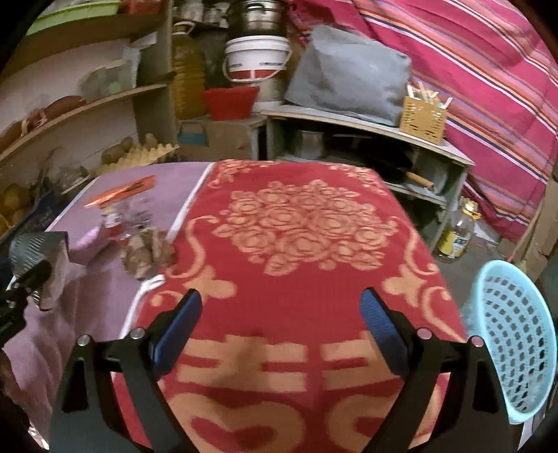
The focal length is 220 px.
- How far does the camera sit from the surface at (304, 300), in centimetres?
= 18.7
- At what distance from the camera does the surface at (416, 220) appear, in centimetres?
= 87.0
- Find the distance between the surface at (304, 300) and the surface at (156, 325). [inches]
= 5.4
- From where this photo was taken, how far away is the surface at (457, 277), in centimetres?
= 77.6
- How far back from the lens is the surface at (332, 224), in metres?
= 0.273
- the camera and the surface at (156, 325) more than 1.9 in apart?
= yes
